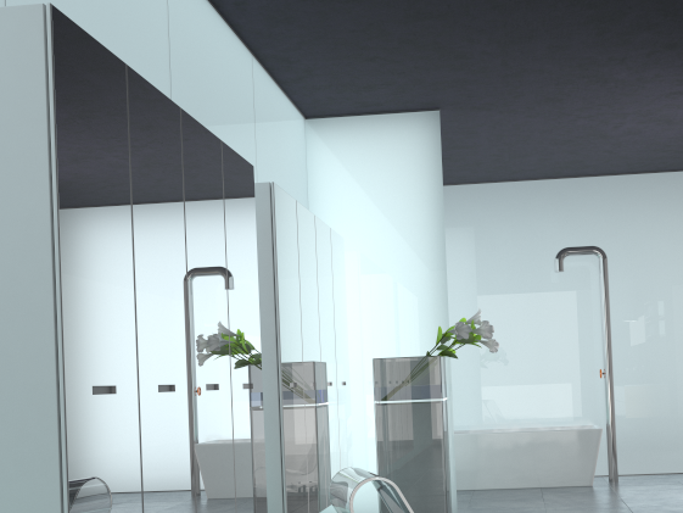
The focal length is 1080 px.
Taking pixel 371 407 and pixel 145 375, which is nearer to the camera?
pixel 145 375

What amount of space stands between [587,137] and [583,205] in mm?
2263

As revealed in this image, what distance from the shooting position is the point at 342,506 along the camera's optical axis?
4.74 metres

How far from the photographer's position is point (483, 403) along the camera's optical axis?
1349 centimetres

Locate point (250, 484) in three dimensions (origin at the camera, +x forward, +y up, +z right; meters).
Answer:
(5.83, -1.24, -0.50)

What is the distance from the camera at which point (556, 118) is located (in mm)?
10600

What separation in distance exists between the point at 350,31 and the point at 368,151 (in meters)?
2.38

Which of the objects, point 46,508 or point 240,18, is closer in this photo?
point 46,508

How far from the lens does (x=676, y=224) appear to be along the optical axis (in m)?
13.3

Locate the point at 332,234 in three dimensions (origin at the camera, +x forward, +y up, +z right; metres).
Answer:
(9.04, 0.18, -0.07)

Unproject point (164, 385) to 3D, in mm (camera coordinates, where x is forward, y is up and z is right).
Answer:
(4618, -550, -749)

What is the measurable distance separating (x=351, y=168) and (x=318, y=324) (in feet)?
8.00

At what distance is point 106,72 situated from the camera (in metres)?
4.18

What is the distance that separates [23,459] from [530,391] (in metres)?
10.5

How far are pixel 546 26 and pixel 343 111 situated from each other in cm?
269

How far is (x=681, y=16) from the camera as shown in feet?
25.3

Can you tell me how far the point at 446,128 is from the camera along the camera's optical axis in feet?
35.7

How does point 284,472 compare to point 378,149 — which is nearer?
point 284,472

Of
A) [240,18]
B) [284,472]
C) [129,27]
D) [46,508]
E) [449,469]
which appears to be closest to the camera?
[46,508]

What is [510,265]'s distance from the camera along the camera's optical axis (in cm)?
1363

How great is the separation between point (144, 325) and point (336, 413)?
14.7ft

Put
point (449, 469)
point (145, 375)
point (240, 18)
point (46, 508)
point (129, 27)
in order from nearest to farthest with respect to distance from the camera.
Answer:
point (46, 508), point (145, 375), point (129, 27), point (240, 18), point (449, 469)

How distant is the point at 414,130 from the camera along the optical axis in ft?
33.1
